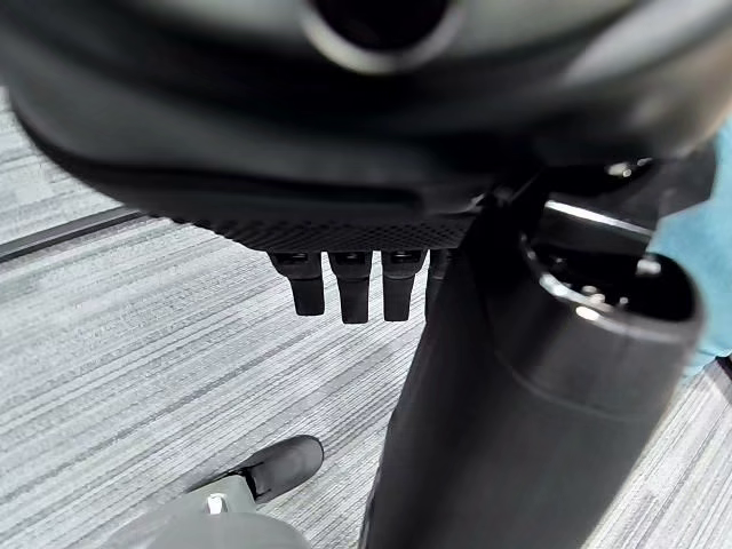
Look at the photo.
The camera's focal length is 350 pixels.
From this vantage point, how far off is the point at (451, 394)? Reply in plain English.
6.9 centimeters or so.
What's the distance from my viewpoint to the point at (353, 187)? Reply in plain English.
I'd estimate 6.3 centimeters.
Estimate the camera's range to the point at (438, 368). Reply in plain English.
Approximately 7.2 centimeters.
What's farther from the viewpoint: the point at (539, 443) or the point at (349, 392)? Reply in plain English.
The point at (349, 392) is further away.
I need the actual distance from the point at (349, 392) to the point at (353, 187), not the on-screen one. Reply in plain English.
They're about 58.8 centimeters apart.
